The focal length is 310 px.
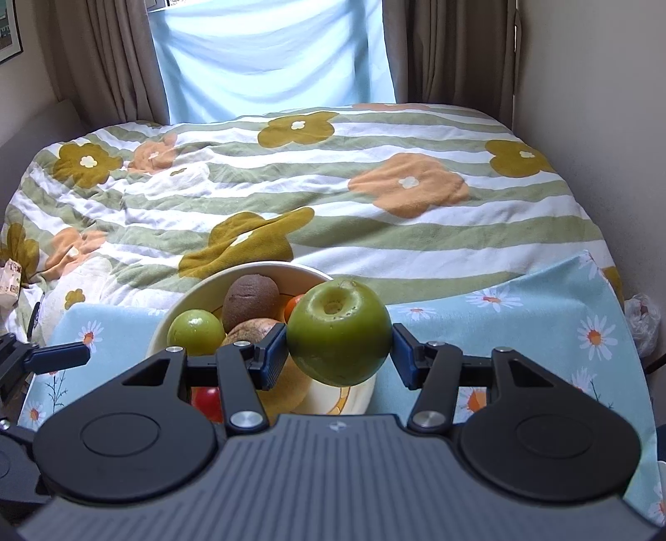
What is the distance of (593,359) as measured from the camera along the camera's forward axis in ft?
0.698

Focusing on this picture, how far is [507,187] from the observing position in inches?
26.58

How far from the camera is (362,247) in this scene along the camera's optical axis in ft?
1.954

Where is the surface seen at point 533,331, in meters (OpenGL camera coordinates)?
(0.190, -0.073, -0.248)

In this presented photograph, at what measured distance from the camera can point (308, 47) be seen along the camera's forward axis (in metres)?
1.166

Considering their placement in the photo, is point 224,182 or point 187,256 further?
point 224,182

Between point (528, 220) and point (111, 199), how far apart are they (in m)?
1.208

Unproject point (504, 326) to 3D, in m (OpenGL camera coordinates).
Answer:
(0.159, -0.067, -0.258)

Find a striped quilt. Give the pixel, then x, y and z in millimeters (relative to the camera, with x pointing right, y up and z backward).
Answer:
(333, 196), at (-6, 139, -718)

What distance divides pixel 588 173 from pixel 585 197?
0.080 m

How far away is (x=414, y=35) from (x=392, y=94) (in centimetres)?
34.2

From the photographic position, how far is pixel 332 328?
116mm

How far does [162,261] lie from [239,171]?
0.351 meters

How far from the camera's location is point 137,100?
1161 millimetres

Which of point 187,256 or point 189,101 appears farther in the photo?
point 189,101

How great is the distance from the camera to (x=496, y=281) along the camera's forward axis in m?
0.489

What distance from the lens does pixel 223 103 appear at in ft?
4.364

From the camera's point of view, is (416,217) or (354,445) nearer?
(354,445)
